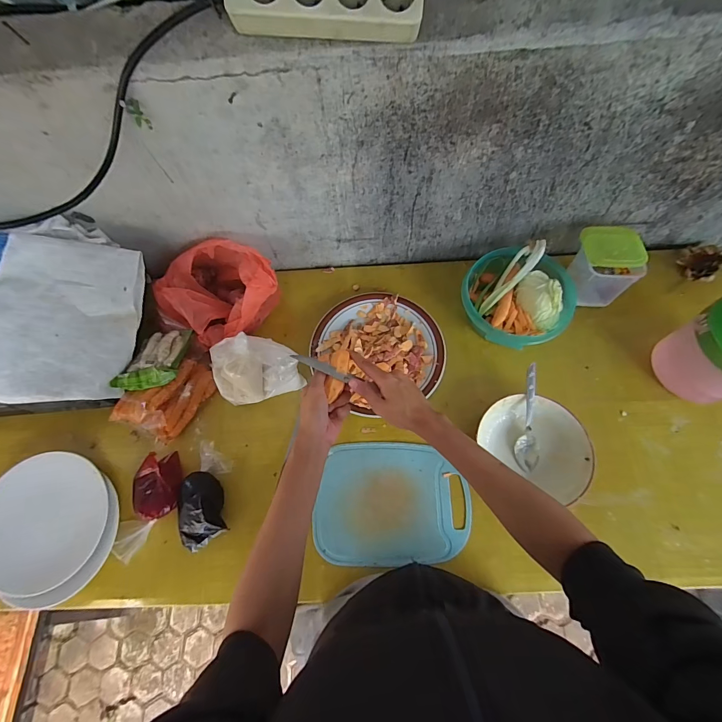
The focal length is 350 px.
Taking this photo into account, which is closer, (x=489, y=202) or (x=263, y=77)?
(x=263, y=77)

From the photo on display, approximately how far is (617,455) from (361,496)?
0.438 meters

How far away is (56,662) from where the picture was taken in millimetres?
1141

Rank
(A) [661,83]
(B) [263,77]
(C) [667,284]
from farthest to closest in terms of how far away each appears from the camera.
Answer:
(C) [667,284] → (A) [661,83] → (B) [263,77]

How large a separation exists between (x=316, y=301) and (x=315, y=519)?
41.5cm

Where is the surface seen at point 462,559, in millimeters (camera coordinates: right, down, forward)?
(156, 303, 541)

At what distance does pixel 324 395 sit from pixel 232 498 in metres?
0.274

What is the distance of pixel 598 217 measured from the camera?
2.287 ft

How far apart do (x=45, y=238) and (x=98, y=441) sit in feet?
1.150

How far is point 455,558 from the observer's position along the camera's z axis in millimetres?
541

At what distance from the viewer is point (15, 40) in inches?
15.76

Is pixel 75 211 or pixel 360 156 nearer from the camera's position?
pixel 360 156

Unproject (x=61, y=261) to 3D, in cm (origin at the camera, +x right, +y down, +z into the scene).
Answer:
(-49.6, -16.5, 58.5)

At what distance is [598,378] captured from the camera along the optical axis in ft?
2.132

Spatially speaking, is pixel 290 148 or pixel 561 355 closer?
pixel 290 148

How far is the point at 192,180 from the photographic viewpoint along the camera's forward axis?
552mm

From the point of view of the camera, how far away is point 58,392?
0.550m

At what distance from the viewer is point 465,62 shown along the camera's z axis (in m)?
0.427

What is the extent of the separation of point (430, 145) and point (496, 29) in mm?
144

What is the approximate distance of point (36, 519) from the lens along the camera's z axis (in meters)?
0.567

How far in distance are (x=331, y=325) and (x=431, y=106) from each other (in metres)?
0.376

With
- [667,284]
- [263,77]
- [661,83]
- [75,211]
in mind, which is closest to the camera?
[263,77]

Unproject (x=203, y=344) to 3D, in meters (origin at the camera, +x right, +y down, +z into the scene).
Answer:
(-0.287, -0.030, 0.645)
